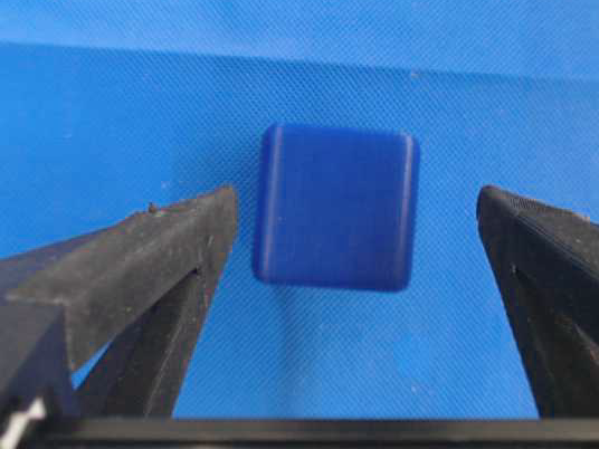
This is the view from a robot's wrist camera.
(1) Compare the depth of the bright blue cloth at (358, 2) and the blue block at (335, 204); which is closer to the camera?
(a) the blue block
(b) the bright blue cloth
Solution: (a) the blue block
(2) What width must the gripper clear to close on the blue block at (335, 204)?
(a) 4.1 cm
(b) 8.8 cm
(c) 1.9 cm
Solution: (a) 4.1 cm
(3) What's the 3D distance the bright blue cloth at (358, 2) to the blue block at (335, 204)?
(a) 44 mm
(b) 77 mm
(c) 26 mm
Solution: (b) 77 mm
